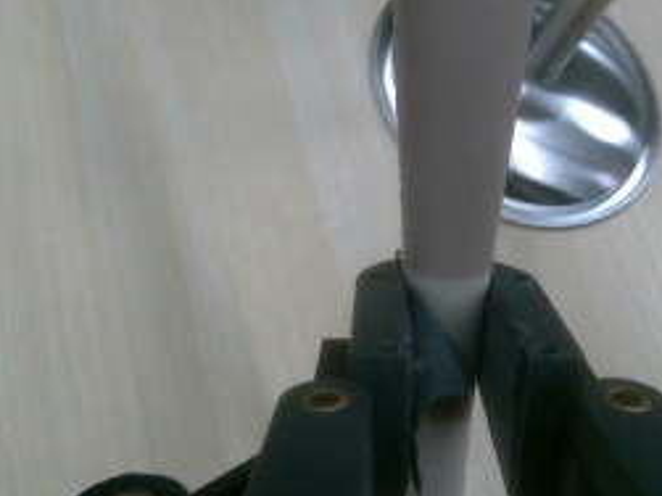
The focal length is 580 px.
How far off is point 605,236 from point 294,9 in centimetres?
17.4

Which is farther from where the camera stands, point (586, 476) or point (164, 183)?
point (164, 183)

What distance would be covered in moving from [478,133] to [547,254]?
0.617 feet

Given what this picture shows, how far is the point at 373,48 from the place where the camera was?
263 mm

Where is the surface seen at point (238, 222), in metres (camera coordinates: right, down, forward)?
(-0.035, -0.009, 0.224)

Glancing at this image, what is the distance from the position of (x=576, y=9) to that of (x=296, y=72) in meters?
0.117

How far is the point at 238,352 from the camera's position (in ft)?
0.679

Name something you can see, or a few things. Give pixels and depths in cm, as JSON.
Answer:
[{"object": "smooth pinkish-brown handle", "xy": [457, 112], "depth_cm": 6.7}]

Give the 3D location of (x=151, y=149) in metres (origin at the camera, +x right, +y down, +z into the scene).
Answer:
(-0.068, -0.038, 0.229)

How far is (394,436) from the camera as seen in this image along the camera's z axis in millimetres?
75

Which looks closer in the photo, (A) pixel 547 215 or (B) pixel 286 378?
(B) pixel 286 378

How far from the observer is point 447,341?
92mm

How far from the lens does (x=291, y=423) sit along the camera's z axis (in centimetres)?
6.6

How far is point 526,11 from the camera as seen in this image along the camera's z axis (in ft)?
0.199

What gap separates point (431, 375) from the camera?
0.088m

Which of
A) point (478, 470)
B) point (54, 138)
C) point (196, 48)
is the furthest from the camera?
point (196, 48)

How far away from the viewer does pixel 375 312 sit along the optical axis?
86 millimetres
